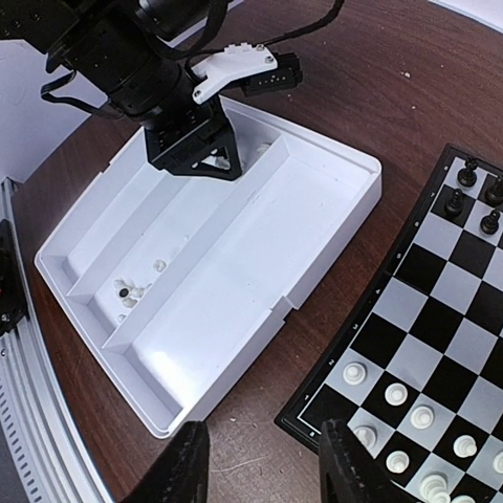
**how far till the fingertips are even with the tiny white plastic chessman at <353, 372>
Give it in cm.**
Around 11.9 cm to go.

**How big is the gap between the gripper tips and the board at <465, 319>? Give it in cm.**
Approximately 20.2 cm.

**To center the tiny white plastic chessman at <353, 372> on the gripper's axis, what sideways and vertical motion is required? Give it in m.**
It's 0.066 m to the right and 0.088 m down in the gripper's frame.

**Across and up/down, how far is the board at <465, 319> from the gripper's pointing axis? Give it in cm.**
To center the board at <465, 319> on the tool axis, the gripper moves 15.0 cm to the right and 5.1 cm down.

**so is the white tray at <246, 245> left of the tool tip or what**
Yes.

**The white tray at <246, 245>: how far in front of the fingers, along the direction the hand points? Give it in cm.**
23.5 cm ahead.

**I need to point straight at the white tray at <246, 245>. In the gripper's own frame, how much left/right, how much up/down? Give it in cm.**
The sideways and vertical offset from the gripper's axis to the white tray at <246, 245> is 1.2 cm to the left and 4.0 cm down.

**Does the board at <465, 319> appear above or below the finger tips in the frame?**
In the frame, the board at <465, 319> is above the finger tips.

